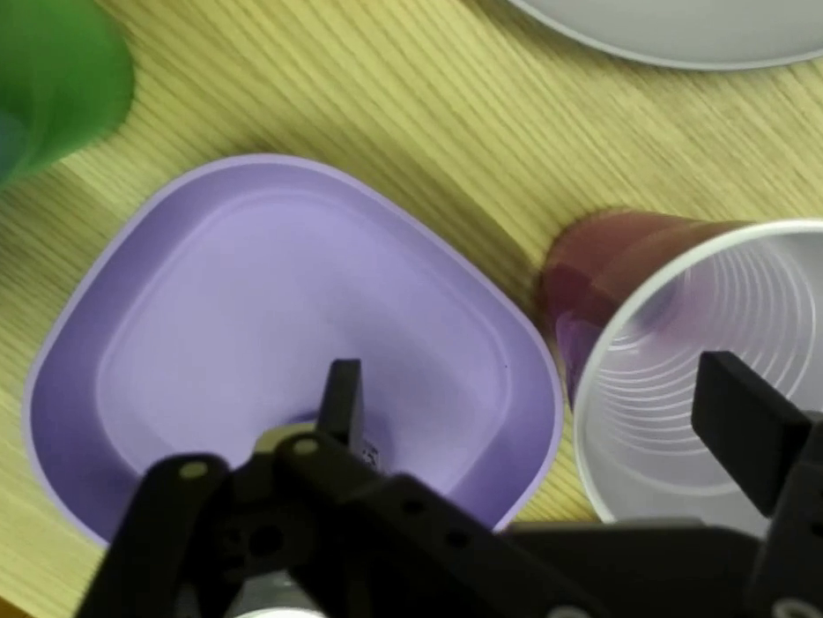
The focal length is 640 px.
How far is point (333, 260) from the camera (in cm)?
25.3
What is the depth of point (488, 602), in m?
0.071
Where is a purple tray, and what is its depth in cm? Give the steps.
Pixel: (268, 274)
Edges: (40, 352), (539, 335)
Size in pixels = √((539 - 40)² + (352 - 335)²) = 499 px
Real size ≈ 18.1 cm
Distance = focal length · real size / size in pixels = 640 · 18.1 / 499 = 23.2 cm
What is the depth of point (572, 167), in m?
0.247
